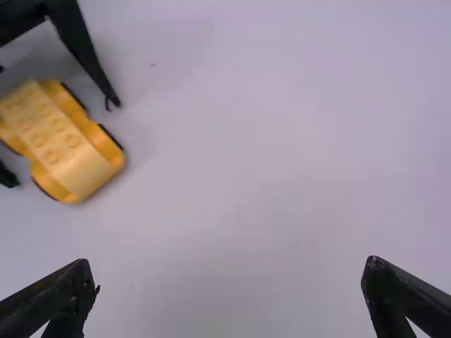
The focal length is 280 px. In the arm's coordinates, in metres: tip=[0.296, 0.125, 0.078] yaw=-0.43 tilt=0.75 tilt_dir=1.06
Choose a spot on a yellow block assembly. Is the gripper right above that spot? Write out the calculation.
Yellow block assembly: pixel (46, 126)
Where the gripper would land: (217, 264)
Gap right in the picture ~ -0.120 m
Gap up in the picture ~ 0.090 m
Picture right, in the arm's axes = (cos(yaw), sin(yaw)) = (cos(-0.43), sin(-0.43)) = (0.909, -0.417)
Picture up, in the arm's axes = (-sin(yaw), cos(yaw)) = (0.417, 0.909)
Move = gap right * picture right + gap up * picture up = -0.120 * (0.909, -0.417) + 0.090 * (0.417, 0.909) = (-0.072, 0.132) m
New position = tip + move = (0.296, 0.125) + (-0.072, 0.132) = (0.224, 0.257) m
Length of the move = sqrt((-0.072)**2 + 0.132**2) = 0.150 m
Lined up (within 0.02 m)? 0.150 >= 0.02, so no
